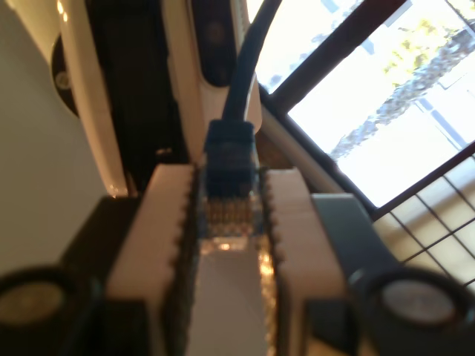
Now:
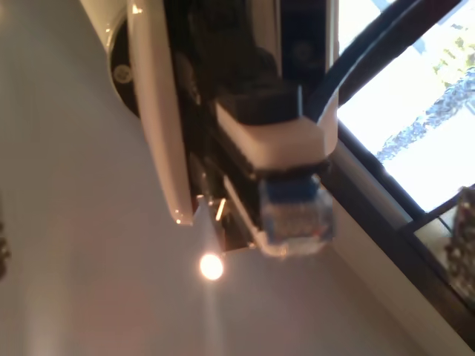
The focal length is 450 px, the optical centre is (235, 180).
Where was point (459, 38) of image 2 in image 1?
[406, 40]
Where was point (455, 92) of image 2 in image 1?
[403, 91]
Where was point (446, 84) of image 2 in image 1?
[395, 84]
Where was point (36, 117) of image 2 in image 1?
out of view
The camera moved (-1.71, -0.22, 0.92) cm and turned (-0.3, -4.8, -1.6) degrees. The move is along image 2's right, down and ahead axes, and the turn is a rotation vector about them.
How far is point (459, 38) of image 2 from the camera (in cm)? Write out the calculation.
Match in image 1: (406, 40)
Lens distortion: small
With the camera's turn undone = (406, 40) rotated by (0.3, 4.8, 1.6) degrees = (455, 38)
Shift in x = 455 - 459 = -4 px, too small to triangulate
Depth by eye ≈ 297.6 cm
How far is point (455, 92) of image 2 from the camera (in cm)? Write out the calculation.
Match in image 1: (403, 91)
Lens distortion: small
With the camera's turn undone = (403, 91) rotated by (0.3, 4.8, 1.6) degrees = (450, 91)
Shift in x = 450 - 455 = -5 px, too small to triangulate
Depth by eye ≈ 295.6 cm
